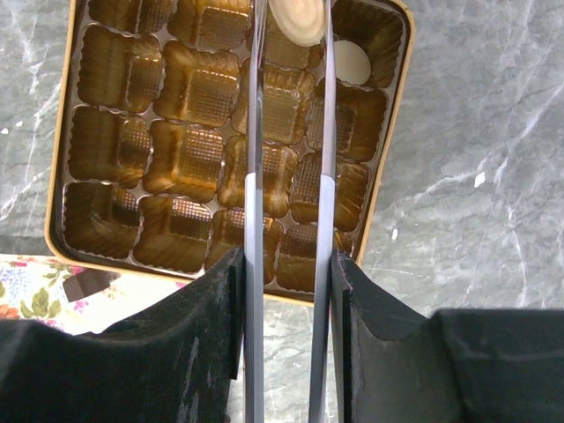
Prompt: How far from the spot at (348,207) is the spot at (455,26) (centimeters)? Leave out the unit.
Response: 15

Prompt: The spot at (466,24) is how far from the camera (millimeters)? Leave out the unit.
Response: 259

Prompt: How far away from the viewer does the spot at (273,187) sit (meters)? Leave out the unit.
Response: 0.24

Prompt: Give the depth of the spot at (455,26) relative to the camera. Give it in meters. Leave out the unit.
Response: 0.26

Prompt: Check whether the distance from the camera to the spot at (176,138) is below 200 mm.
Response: no

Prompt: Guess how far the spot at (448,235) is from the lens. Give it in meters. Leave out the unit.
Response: 0.28

